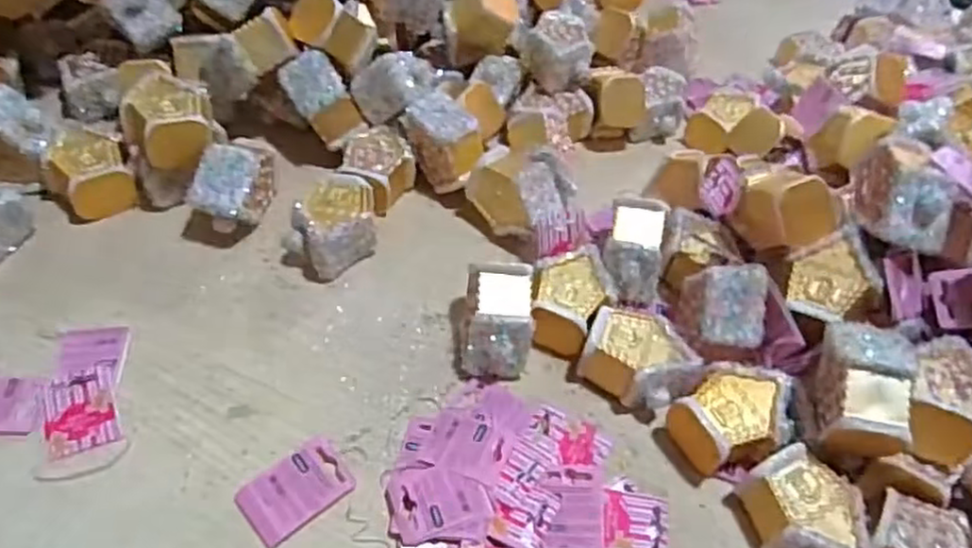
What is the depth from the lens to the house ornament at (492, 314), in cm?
53.5
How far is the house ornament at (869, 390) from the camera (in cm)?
47.0
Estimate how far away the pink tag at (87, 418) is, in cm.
49.0
